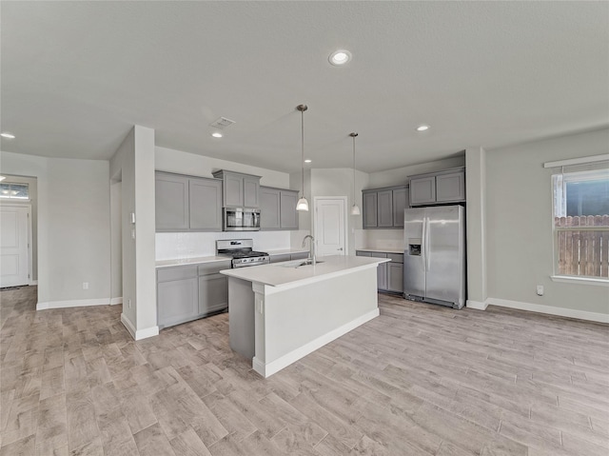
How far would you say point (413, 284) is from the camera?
4.95m

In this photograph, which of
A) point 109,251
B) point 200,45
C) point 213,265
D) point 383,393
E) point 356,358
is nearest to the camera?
point 200,45

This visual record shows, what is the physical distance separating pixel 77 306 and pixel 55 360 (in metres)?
2.38

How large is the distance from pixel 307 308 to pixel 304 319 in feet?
0.39

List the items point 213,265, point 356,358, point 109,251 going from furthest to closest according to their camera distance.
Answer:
point 109,251 > point 213,265 > point 356,358

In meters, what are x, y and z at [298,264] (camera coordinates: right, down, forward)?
(-0.08, 0.49, 3.62)

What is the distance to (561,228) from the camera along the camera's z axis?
4.00 m

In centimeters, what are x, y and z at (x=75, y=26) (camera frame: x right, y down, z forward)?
(-144, -127, 167)

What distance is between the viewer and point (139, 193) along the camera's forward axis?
129 inches

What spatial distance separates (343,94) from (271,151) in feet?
6.98

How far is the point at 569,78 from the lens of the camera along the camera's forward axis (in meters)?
2.33

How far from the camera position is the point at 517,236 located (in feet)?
14.3

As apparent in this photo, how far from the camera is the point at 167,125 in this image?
10.8ft

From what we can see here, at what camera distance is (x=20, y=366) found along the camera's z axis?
104 inches

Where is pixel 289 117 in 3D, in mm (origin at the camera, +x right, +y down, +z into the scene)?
(-174, -1299, 3111)

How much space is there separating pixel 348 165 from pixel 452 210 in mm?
2157

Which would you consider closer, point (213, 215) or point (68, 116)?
point (68, 116)

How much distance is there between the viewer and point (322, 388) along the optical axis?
2275 mm

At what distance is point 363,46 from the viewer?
187 centimetres

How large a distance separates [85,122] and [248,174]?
2.44 meters

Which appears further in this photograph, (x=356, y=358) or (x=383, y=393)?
(x=356, y=358)

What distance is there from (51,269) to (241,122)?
436 cm

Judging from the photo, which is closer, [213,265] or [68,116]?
[68,116]
